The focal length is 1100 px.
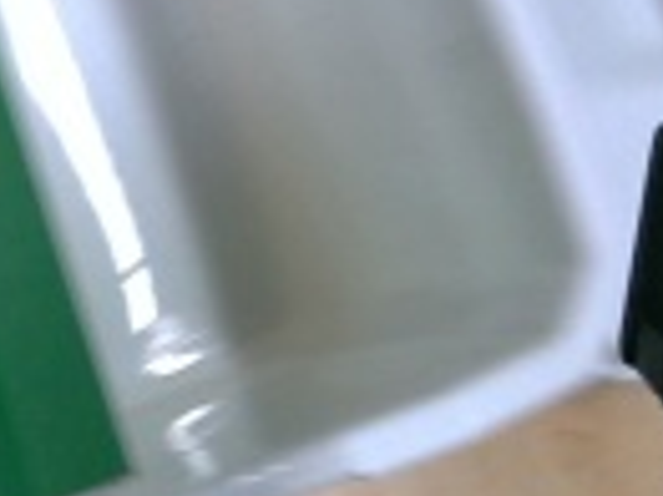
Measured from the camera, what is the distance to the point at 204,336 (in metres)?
0.285

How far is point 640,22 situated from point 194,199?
0.414 ft

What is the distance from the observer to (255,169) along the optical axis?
0.295 metres

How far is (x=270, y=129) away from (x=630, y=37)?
0.317 ft

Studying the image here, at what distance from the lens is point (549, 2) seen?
0.979 ft

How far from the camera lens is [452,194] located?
201mm

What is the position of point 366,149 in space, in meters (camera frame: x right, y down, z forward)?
(0.006, -0.019, 0.220)

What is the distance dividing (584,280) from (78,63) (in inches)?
6.14

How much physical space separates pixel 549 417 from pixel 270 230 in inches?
3.50

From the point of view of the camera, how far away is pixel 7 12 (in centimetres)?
27.7

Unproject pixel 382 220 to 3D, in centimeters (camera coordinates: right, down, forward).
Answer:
(0.9, -0.6, 22.2)

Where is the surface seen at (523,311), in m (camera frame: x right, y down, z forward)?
(0.029, 0.009, 0.185)

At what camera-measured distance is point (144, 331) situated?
28.0cm

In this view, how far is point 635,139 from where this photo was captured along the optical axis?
301 mm

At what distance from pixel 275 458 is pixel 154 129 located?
0.144m

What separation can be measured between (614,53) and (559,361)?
5.93 inches

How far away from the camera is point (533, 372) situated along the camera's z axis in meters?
0.172

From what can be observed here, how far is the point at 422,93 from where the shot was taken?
20.0 cm
